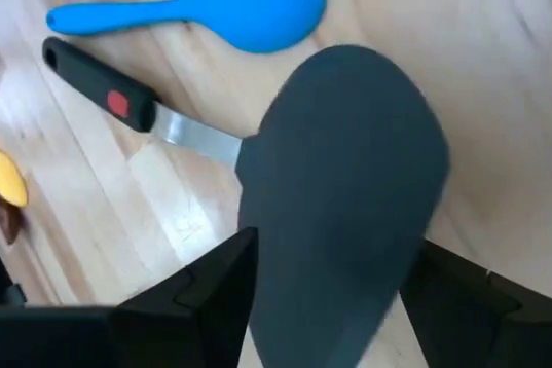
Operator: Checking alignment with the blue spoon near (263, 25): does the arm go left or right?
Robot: left
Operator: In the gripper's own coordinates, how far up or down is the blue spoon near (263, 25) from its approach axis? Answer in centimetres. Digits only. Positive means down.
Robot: -7.0
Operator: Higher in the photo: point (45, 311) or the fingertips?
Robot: the fingertips
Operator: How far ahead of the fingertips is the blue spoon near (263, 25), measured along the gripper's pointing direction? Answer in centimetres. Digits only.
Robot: 7.1
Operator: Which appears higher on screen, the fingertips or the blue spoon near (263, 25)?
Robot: the blue spoon near (263, 25)
